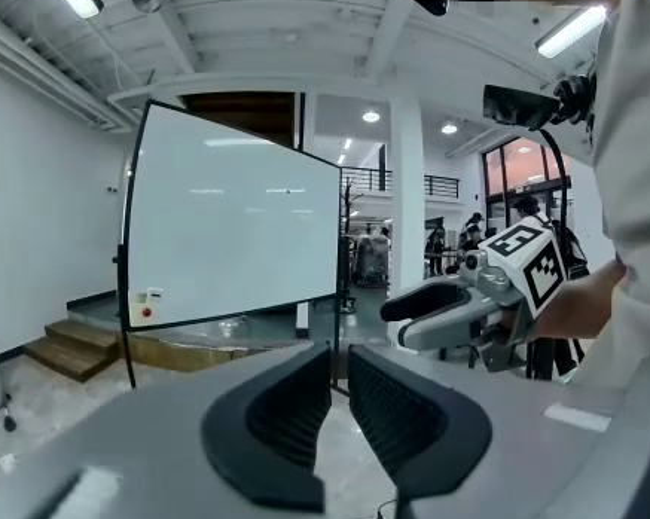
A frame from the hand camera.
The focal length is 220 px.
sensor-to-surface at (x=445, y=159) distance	554 centimeters
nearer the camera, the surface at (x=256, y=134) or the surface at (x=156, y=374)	the surface at (x=256, y=134)
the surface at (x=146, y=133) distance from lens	65 centimeters
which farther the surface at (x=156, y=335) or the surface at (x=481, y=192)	the surface at (x=481, y=192)
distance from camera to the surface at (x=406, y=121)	173 centimeters
